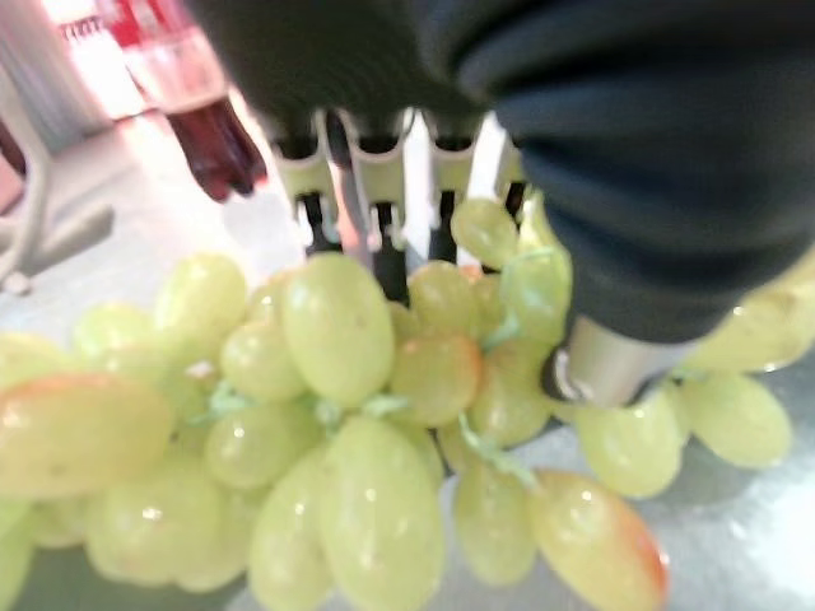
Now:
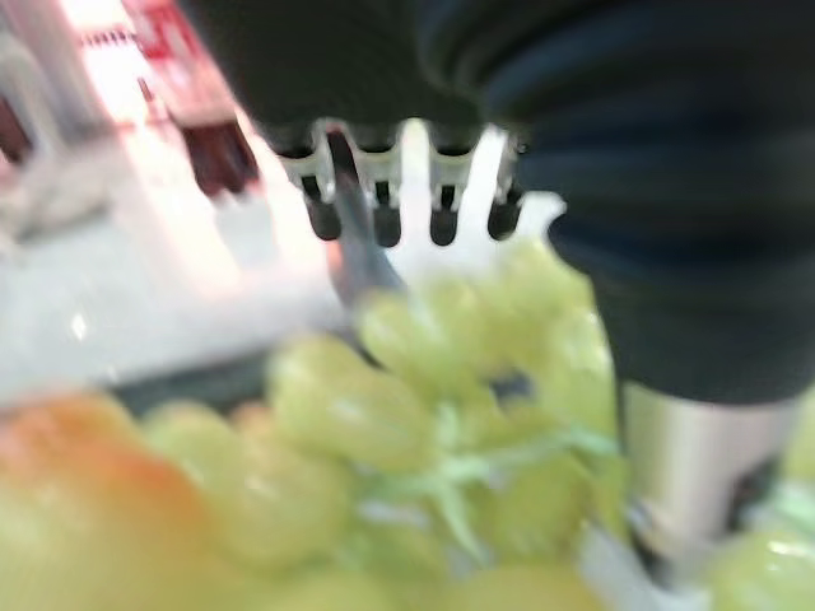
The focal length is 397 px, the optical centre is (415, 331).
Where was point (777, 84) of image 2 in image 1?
on the gripper
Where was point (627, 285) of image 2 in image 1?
on the gripper
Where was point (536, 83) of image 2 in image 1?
on the gripper
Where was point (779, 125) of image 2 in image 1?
on the gripper
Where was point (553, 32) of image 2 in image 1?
on the gripper
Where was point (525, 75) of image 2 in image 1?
on the gripper
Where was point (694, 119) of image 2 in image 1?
on the gripper
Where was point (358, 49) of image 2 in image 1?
on the gripper
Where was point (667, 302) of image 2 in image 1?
on the gripper
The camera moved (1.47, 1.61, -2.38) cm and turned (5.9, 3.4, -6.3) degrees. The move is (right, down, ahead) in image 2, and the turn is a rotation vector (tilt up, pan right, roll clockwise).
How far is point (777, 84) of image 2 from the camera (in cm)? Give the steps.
Same point in image 1: it moves with the camera, so can't triangulate
Estimated depth ≈ 3.8 cm
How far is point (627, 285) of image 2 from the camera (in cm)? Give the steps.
Same point in image 1: it moves with the camera, so can't triangulate
Estimated depth ≈ 5.4 cm
